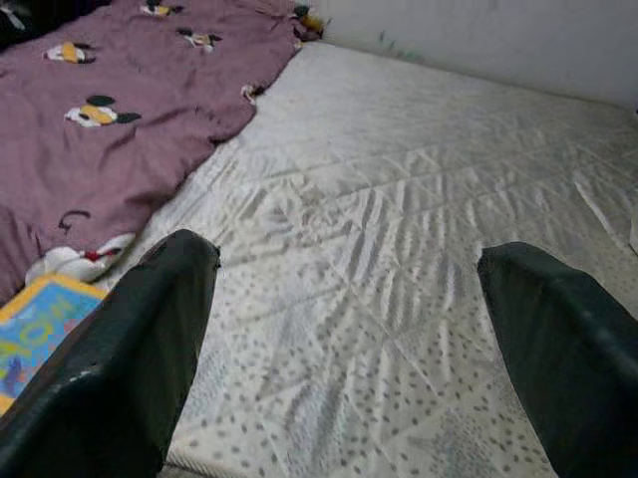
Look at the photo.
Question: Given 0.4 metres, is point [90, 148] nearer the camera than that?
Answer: no

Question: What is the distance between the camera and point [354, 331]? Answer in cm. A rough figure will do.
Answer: ~53 centimetres

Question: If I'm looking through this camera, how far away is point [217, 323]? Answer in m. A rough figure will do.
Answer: ~0.51 metres

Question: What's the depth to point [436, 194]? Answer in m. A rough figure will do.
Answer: ~0.79 metres

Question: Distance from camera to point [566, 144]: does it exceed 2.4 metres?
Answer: no

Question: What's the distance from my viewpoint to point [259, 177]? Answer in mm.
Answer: ~757 millimetres

